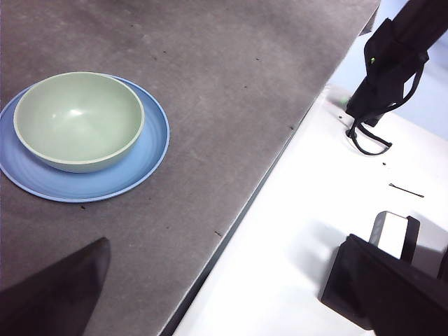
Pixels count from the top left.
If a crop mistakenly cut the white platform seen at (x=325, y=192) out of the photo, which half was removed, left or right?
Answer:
Right
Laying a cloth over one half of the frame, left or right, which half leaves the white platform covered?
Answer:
Right
